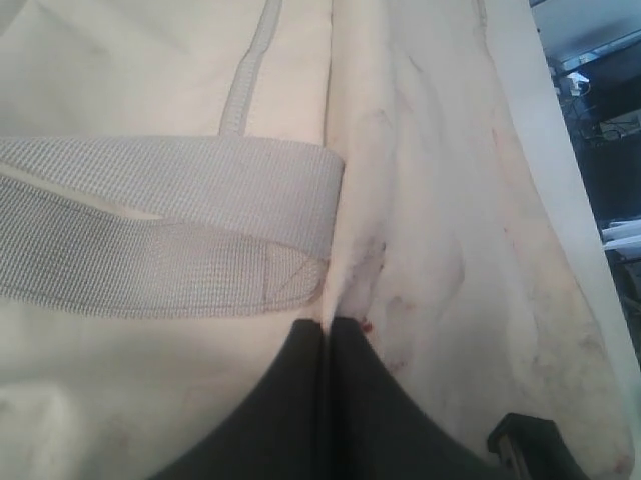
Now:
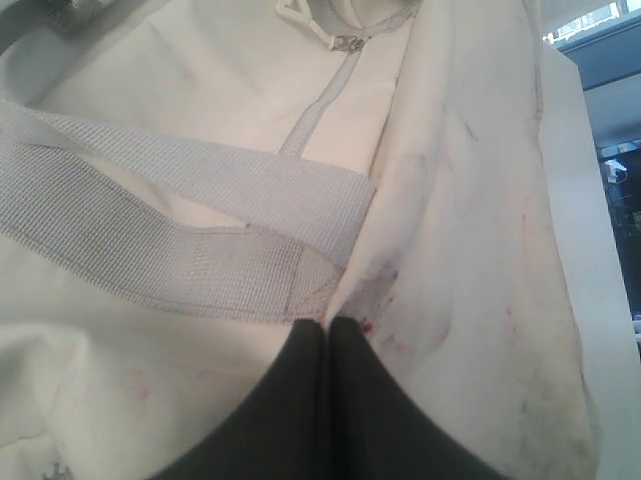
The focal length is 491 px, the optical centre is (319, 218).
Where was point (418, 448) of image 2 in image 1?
on the gripper
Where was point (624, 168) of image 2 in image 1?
[586, 79]
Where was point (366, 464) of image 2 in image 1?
on the gripper
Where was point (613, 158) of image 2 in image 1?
[575, 71]
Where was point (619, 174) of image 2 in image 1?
[582, 86]
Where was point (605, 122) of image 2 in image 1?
[563, 34]
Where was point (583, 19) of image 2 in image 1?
out of view
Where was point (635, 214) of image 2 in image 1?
[602, 124]
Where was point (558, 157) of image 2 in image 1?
[506, 74]
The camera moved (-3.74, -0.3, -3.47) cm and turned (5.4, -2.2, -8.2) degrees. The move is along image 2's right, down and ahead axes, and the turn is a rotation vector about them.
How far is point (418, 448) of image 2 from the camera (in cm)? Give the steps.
In image 1: it moves with the camera, so can't triangulate
Estimated depth ≈ 6.8 cm
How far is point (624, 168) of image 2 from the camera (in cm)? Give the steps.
In image 1: (586, 79)
Lens distortion: small
With the camera's turn undone = (586, 79) rotated by (-5.4, 2.2, 8.2) degrees = (620, 166)
Shift in x = 620 − 624 = -4 px, too small to triangulate
Estimated depth ≈ 261.5 cm
